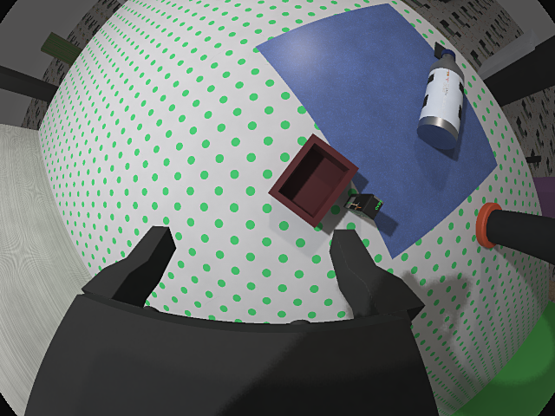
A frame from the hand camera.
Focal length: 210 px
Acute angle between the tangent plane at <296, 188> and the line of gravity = 90 deg
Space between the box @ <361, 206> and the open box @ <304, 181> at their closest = 2.0 cm
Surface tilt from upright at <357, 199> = 0 deg
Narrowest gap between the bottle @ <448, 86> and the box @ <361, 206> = 14.3 cm
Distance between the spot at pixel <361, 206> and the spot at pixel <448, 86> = 24.6 cm
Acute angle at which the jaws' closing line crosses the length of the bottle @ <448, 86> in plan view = 66 deg
